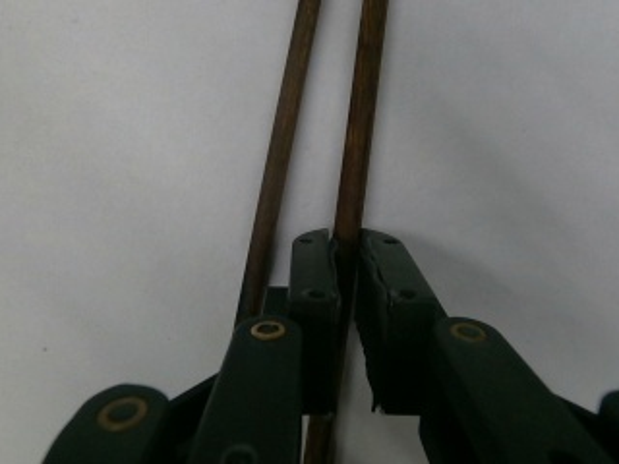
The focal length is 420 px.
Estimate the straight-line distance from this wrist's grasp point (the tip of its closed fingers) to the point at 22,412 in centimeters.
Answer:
9.6

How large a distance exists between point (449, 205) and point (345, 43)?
0.155 feet

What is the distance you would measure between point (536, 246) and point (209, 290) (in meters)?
0.084

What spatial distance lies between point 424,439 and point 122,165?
0.302 feet

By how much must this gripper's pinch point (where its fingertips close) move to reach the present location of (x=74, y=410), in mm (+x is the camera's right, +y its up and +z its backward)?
(-71, -43, -1)

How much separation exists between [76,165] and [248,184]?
45mm

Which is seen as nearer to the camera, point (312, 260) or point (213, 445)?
point (213, 445)

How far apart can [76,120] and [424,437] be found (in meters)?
0.107

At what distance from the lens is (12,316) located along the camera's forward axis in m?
0.111

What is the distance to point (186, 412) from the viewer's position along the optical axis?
0.198ft

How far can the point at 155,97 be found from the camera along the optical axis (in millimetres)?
105

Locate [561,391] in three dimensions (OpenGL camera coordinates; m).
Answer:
(0.065, -0.041, -0.109)

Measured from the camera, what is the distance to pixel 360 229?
0.104 metres

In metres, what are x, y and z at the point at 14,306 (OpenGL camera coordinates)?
(-0.079, -0.020, -0.111)

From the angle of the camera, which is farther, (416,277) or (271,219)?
(271,219)

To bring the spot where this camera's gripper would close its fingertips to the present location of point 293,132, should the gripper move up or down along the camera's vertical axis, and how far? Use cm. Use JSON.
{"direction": "up", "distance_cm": 3.1}

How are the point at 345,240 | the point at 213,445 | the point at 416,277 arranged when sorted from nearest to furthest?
the point at 213,445, the point at 416,277, the point at 345,240

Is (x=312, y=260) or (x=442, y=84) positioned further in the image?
(x=442, y=84)

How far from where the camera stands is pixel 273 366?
59 millimetres

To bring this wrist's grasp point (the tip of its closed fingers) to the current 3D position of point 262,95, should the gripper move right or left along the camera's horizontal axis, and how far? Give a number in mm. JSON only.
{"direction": "left", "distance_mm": 18}

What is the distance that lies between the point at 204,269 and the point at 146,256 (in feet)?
0.051

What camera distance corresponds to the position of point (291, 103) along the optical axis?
103 millimetres

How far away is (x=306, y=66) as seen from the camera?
102 mm

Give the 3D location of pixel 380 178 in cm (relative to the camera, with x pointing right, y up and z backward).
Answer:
(1.8, 1.3, -10.5)

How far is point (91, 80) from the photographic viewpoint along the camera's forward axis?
0.342ft

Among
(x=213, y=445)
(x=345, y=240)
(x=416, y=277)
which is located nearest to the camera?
(x=213, y=445)

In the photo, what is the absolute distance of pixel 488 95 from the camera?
10.2 centimetres
